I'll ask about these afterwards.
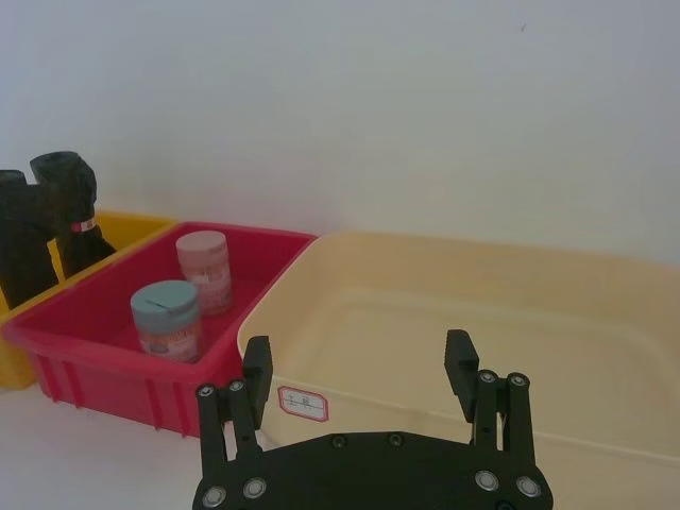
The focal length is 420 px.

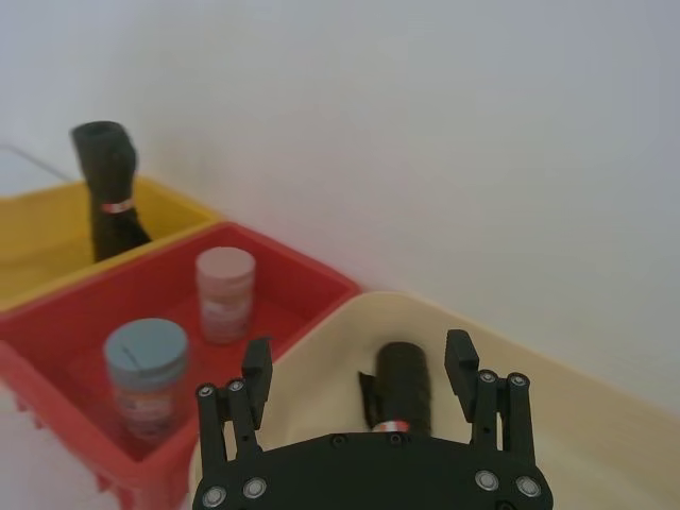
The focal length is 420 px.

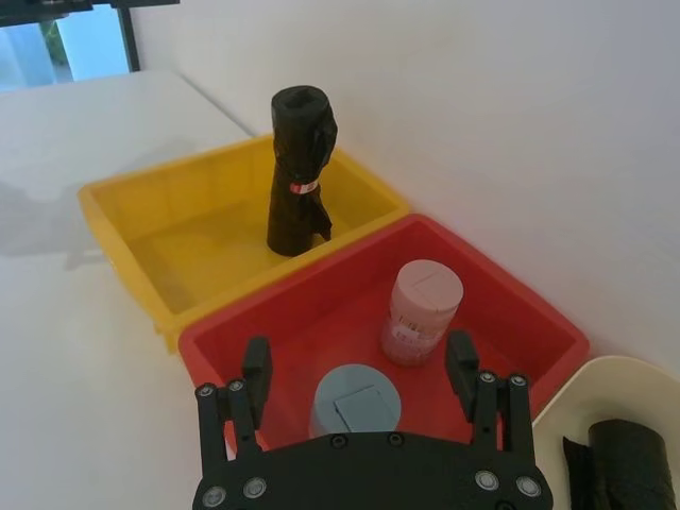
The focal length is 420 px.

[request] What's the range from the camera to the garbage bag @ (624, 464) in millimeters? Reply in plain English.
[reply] Close to 270 mm.
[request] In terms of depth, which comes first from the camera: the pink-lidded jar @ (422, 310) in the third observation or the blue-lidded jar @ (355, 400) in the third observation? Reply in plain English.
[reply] The blue-lidded jar is closest.
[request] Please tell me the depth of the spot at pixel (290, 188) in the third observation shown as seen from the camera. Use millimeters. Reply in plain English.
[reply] About 351 mm.
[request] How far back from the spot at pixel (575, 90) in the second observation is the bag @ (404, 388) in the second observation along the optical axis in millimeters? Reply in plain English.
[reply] 70 mm more distance.
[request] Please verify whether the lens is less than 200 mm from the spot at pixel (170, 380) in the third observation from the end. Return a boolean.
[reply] false
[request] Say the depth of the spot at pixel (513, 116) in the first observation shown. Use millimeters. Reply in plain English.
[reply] 379 mm, roughly.
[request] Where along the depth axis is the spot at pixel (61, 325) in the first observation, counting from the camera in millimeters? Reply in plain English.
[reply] Looks like 347 mm.
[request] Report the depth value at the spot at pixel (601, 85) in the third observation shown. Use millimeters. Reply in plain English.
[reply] Close to 251 mm.
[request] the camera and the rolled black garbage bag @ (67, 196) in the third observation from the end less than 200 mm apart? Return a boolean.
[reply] false
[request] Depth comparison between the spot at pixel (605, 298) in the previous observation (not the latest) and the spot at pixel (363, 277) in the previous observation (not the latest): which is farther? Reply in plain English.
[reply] The spot at pixel (363, 277) in the previous observation (not the latest) is further away.
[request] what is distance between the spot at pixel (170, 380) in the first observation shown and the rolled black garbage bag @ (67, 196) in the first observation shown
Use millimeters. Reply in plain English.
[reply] Close to 259 mm.
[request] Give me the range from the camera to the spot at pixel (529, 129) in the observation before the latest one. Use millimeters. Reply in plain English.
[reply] That's 282 mm.
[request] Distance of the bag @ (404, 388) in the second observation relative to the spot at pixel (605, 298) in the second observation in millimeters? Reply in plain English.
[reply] About 162 mm, straight-line.
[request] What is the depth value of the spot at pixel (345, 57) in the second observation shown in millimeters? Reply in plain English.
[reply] 333 mm.
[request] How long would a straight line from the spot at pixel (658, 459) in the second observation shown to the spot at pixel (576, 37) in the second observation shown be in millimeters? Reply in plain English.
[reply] Around 307 mm.
